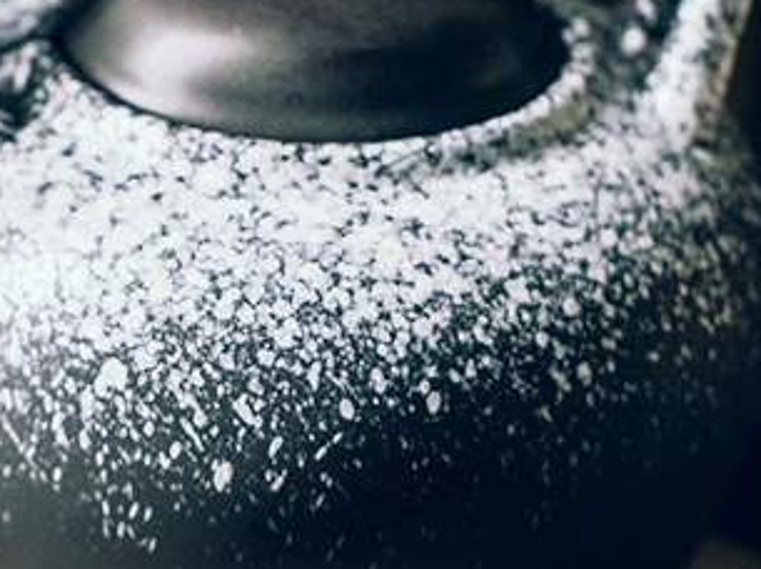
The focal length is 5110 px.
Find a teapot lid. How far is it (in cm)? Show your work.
Location: (313, 11)
Edges: (78, 1), (552, 21)
Size in pixels = √((552 - 78)² + (21 - 1)²) = 474 px
True size ≈ 6.8 cm
Depth = focal length · true size / size in pixels = 5110 · 6.8 / 474 = 73.3 cm
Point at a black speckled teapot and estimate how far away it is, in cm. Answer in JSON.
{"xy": [243, 238], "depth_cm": 72.0}
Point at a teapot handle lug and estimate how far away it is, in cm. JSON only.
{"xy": [702, 11], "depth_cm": 75.0}
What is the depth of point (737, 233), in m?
0.748
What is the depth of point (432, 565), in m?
0.725
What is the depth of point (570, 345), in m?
0.719
